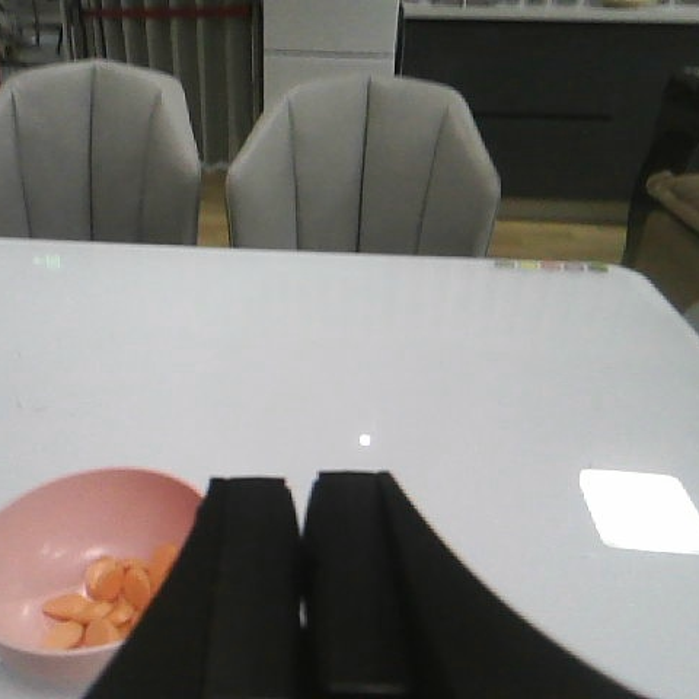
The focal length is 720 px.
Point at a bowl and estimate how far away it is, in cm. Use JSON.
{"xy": [28, 557], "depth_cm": 42.1}
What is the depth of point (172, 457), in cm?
54.2
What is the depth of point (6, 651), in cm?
33.4
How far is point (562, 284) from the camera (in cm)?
84.3
